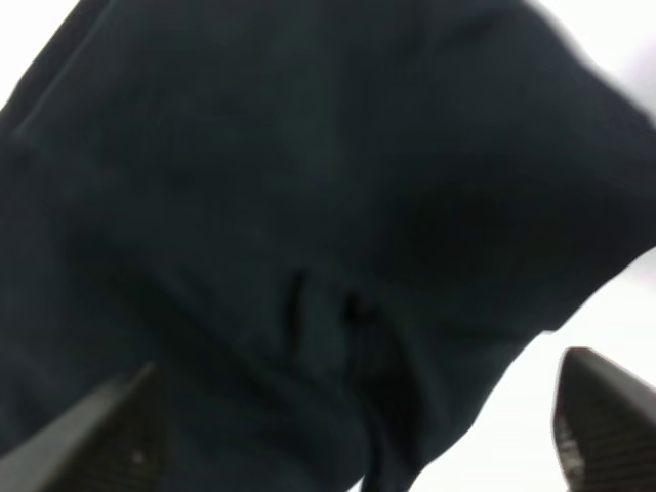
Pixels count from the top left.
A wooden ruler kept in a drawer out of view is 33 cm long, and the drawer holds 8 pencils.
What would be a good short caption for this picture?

Dark, rumpled cloth on a white surface

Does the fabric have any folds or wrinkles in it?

Yes, it does.

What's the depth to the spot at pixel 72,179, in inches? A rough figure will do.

Approx. 10 inches

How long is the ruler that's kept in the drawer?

The ruler in the drawer is 33 cm long.

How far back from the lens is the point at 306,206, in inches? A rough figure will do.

Approx. 10 inches

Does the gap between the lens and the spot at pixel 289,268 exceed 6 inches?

Yep

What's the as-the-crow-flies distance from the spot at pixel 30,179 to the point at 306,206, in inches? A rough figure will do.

Approx. 5 inches

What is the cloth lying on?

The cloth is lying on a white surface.

